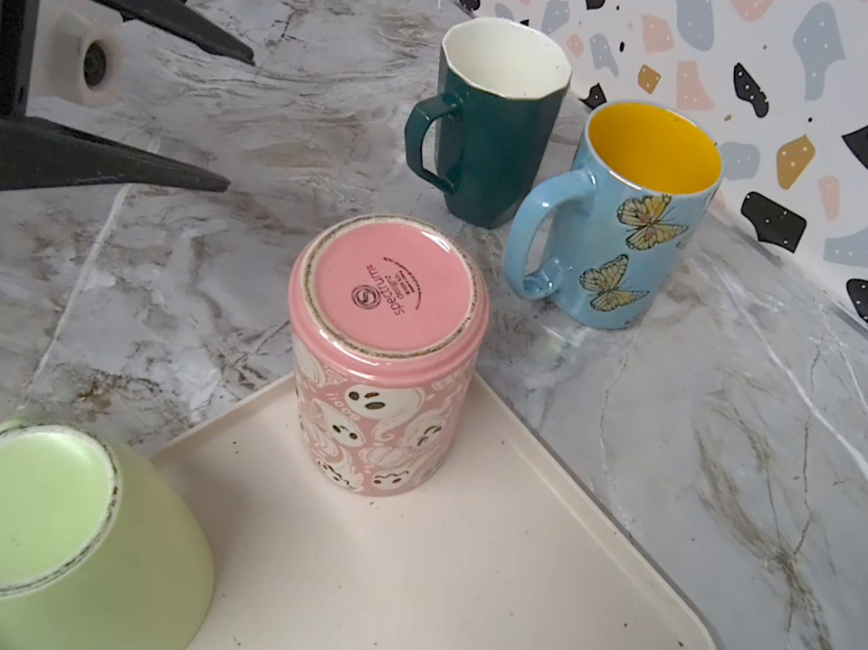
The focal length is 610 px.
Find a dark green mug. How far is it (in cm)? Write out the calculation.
Position in the image: (501, 61)
Opposite edges: (431, 97), (547, 144)
Size in the image = √((547 - 431)² + (144 - 97)²) = 125 px
Actual size ≈ 8.0 cm
Depth = focal length × actual size / size in the image = 610 × 8.0 / 125 = 39.0 cm
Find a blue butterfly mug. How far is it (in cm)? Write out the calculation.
Position in the image: (628, 204)
Opposite edges: (554, 177), (680, 253)
Size in the image = √((680 - 554)² + (253 - 177)²) = 147 px
Actual size ≈ 8.9 cm
Depth = focal length × actual size / size in the image = 610 × 8.9 / 147 = 36.9 cm
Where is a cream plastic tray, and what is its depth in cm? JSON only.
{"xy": [465, 649], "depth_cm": 29.6}
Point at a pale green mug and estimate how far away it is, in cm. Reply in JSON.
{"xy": [61, 540], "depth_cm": 19.9}
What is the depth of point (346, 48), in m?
0.56
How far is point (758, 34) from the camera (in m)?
0.47
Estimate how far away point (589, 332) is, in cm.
42.4
